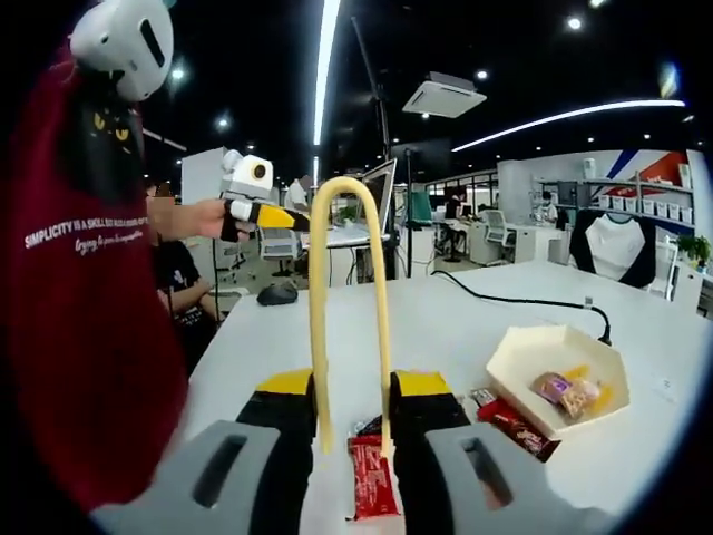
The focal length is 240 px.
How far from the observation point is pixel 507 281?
0.571 m

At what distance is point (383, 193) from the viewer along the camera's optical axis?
28.28 inches

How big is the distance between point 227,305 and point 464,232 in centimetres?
415.4

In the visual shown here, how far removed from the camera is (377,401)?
0.219 metres

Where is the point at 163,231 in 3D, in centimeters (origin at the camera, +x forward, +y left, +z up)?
(27.3, 29.5, 5.4)

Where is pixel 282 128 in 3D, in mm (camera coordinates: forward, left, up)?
(3809, 1361, 2641)

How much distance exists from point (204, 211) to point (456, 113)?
3.662 meters

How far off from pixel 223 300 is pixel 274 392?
113.0 cm

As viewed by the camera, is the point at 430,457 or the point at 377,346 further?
the point at 377,346

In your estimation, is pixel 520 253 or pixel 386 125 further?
pixel 520 253

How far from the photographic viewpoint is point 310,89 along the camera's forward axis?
2.621 metres

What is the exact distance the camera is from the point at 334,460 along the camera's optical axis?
5.74 inches

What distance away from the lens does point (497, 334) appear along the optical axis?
0.319 meters

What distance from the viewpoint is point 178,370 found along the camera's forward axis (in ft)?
0.635

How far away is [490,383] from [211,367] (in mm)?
360

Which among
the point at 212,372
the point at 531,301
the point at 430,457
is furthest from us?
the point at 531,301

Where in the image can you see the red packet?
[371,479]

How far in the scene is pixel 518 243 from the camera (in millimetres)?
2689
